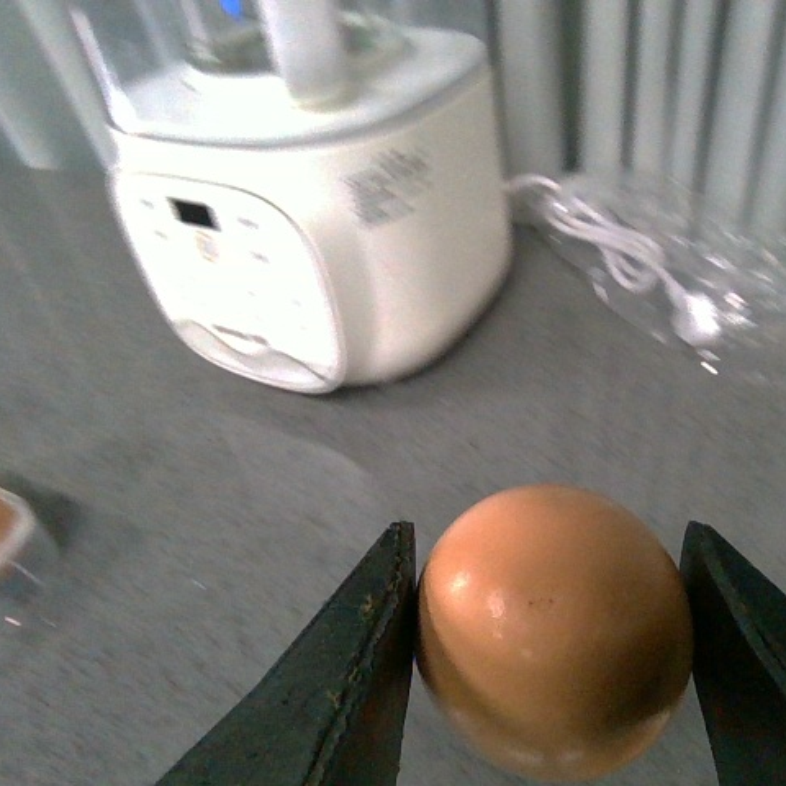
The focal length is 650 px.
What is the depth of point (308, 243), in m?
0.321
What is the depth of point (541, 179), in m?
0.529
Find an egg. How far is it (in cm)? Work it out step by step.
Location: (555, 634)
Edges: (418, 632), (691, 632)
Size in the image = 691 - 418 = 273 px
Physical size ~ 3.7 cm
Depth = focal length * physical size / size in the image = 650 * 3.7 / 273 = 8.8 cm
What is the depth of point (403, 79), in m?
0.332
